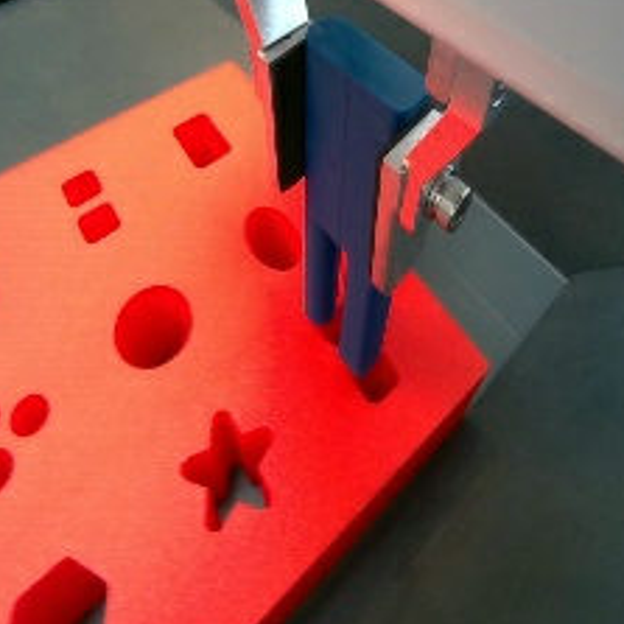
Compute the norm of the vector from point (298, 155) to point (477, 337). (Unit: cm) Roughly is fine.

16 centimetres.

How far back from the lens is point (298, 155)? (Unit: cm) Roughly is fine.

15 centimetres.

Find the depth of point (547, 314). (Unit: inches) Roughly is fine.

10 inches.

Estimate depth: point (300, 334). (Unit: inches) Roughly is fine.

8 inches.

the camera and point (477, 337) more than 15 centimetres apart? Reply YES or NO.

YES.

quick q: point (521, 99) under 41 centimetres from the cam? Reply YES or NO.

YES.

